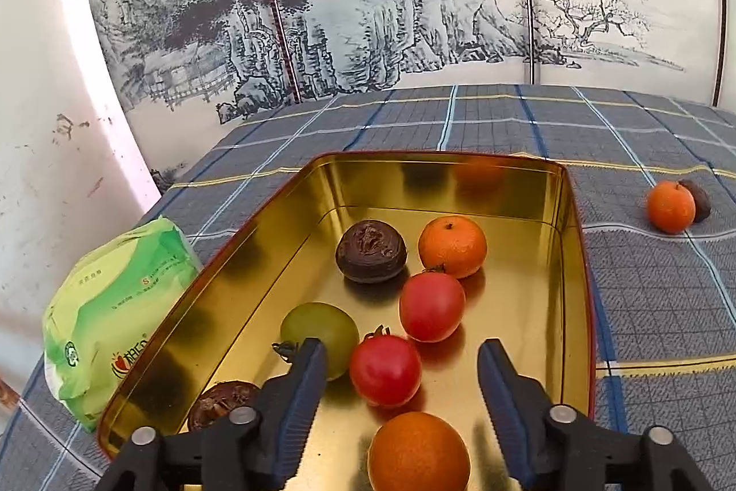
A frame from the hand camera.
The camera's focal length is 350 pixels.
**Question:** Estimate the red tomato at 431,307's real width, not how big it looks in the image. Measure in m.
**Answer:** 0.031 metres

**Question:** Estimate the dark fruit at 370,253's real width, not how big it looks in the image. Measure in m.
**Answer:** 0.041 metres

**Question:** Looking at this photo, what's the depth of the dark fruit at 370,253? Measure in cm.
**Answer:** 19.8 centimetres

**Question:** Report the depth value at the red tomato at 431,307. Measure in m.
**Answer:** 0.158 metres

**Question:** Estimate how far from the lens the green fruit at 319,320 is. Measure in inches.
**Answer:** 5.9 inches

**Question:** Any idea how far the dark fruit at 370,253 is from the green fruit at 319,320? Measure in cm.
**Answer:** 6.0 centimetres

